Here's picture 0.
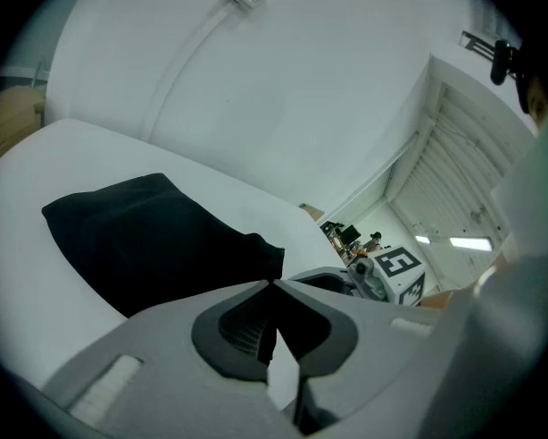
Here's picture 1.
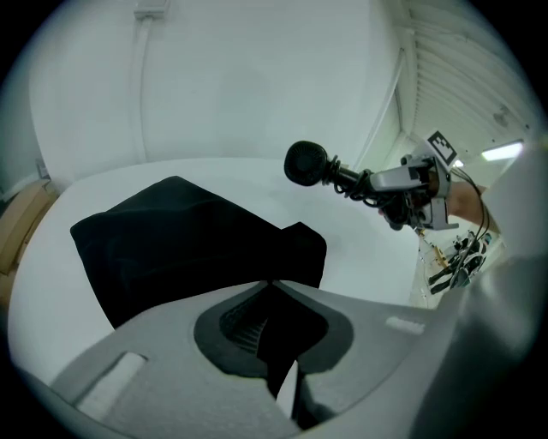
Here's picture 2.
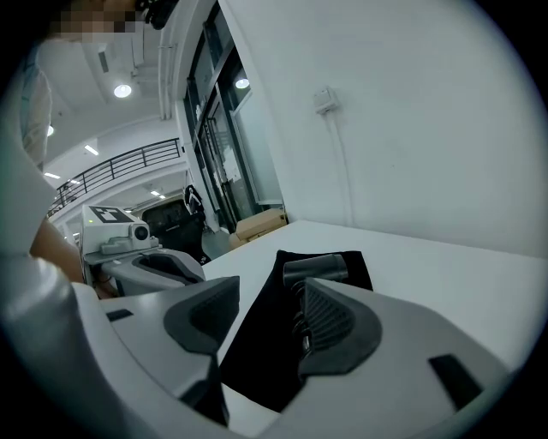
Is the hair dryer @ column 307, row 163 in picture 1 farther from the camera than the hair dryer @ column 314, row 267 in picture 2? No
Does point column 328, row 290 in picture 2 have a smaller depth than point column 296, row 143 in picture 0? Yes
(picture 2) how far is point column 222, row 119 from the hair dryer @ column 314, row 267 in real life ~2401 mm
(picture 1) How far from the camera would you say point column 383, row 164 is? ~2790 mm
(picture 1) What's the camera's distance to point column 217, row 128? ~402 mm
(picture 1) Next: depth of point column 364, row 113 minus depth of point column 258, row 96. ~440 mm
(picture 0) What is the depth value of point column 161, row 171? ~263 mm
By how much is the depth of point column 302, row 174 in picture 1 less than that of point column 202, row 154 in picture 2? 2614 mm
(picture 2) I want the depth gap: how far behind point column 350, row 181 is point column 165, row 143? ~3150 mm
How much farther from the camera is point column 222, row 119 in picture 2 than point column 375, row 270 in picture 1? 1497 mm
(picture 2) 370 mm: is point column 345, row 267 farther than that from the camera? No
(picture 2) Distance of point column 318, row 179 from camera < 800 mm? Yes
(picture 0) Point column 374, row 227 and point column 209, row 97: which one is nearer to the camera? Point column 209, row 97
